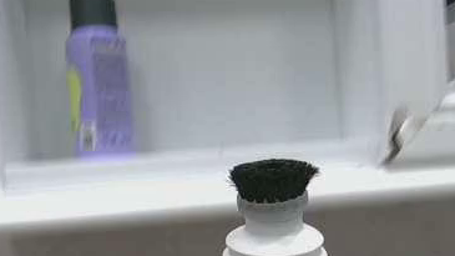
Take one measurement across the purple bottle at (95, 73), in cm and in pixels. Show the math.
Actual size ≈ 4.2 cm
Opposite edges: (68, 76), (127, 71)
Apparent size = sqrt((127 - 68)^2 + (76 - 71)^2) = 59 px
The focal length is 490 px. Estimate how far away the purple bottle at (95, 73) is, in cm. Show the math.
Distance from the camera = focal length * actual size / apparent size = 490 * 4.2 / 59 = 34.9 cm
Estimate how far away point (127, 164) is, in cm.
33.3
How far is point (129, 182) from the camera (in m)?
0.333
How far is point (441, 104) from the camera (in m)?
0.347
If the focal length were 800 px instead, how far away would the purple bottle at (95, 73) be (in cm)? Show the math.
Distance from the camera = focal length * actual size / apparent size = 800 * 4.2 / 59 = 56.9 cm
